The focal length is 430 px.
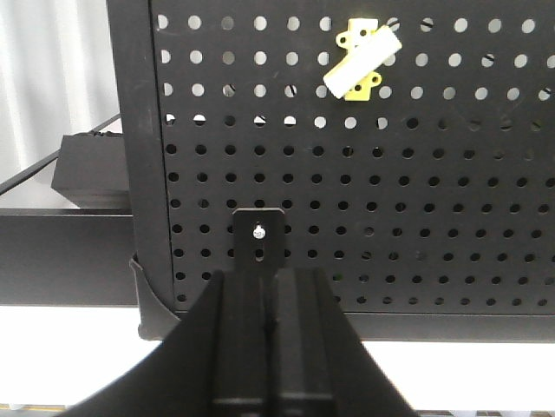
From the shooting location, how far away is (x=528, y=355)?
0.891 ft

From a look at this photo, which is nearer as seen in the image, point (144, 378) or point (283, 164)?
point (144, 378)

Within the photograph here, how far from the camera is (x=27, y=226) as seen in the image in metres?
0.283

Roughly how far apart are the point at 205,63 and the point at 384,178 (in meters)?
0.112

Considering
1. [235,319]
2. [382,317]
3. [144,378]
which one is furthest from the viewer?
[382,317]

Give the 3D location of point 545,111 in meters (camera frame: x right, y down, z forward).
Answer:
(0.142, -0.040, 0.220)

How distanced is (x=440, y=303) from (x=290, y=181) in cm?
12.4

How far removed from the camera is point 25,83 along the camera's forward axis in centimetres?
92.3

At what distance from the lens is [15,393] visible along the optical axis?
0.259 m

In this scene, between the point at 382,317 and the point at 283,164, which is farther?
the point at 382,317

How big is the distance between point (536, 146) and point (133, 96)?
8.34 inches

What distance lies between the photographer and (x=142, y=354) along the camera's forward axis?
0.278 metres

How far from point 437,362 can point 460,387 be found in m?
0.018

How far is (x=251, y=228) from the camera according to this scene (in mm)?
245

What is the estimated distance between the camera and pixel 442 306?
0.265m

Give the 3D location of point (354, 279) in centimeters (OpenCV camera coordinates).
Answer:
(5.3, 5.4, 25.9)

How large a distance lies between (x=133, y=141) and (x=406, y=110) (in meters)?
0.143

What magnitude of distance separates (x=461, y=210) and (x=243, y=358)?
0.201 m

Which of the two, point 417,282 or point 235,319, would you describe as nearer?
point 235,319

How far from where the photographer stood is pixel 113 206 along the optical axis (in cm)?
30.3

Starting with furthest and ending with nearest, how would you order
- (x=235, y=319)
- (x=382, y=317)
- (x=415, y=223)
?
(x=382, y=317) > (x=415, y=223) > (x=235, y=319)

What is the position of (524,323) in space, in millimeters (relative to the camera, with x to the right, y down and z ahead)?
(161, 84, 270)

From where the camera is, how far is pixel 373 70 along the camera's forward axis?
214 millimetres
